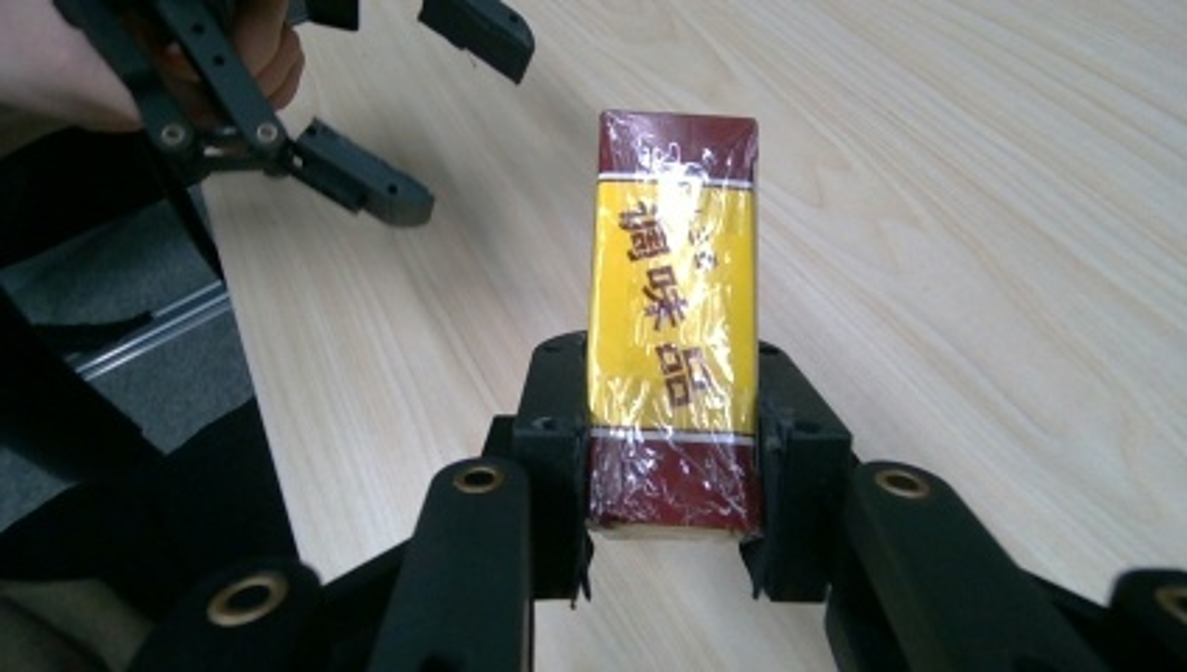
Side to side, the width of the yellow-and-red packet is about two centimetres.
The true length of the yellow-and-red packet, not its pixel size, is six centimetres.
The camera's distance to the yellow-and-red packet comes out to nine centimetres.
